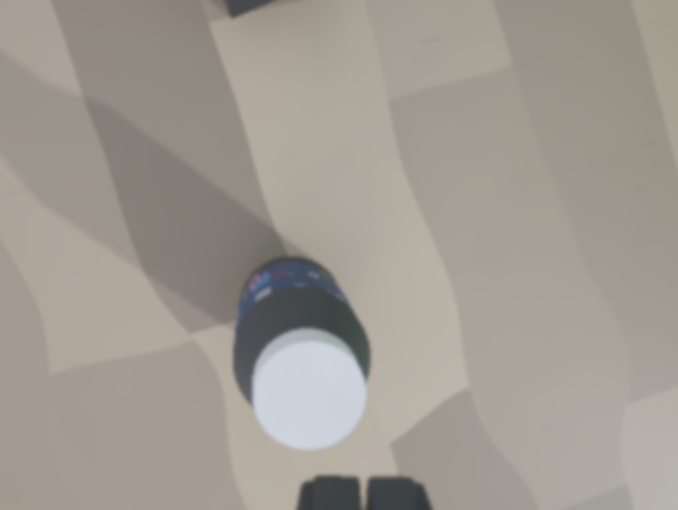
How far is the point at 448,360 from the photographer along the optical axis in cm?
29.7

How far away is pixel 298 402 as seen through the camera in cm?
18.5

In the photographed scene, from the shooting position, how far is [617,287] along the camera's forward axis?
30.1cm

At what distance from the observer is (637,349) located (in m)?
0.306

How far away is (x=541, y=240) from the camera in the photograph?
0.294 m

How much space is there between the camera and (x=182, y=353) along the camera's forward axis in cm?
28.3

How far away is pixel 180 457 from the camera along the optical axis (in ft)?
0.951

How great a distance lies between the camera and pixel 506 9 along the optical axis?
27.7cm
